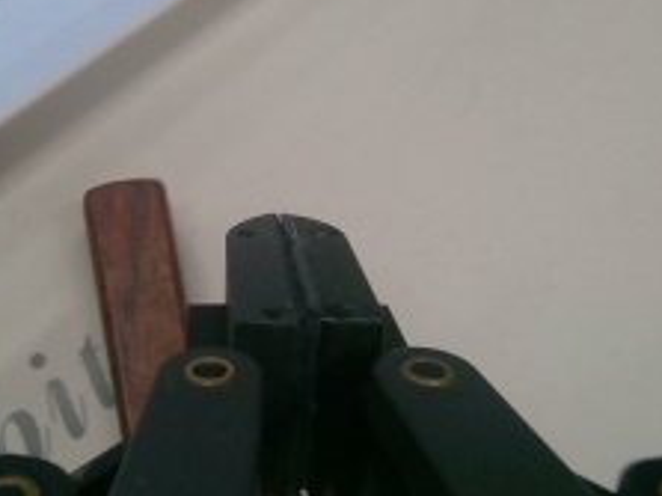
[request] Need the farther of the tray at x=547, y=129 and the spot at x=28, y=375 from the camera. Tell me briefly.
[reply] The tray at x=547, y=129 is further.
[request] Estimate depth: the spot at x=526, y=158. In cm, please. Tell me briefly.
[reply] The spot at x=526, y=158 sits about 16.0 centimetres away.
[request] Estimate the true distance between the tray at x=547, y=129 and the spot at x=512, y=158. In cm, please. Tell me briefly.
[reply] Looks like 1.4 centimetres.
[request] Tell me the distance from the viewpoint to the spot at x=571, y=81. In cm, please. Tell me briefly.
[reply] That's 17.5 centimetres.
